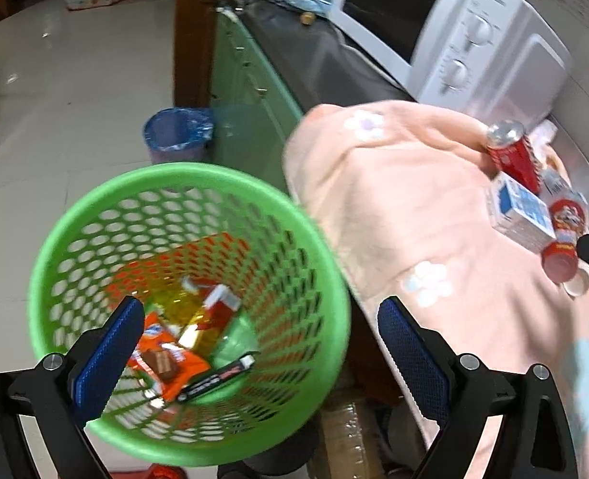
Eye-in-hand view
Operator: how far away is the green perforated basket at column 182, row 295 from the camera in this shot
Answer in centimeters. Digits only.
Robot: 37.2
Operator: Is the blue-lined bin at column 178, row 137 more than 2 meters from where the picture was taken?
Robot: nope
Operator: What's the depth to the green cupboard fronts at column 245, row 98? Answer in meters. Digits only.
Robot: 0.602
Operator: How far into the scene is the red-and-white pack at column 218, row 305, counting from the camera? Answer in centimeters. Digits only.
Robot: 38.2
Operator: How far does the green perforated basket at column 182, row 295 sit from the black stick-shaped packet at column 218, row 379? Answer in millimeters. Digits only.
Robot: 122
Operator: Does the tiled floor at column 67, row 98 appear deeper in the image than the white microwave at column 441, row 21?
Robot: yep
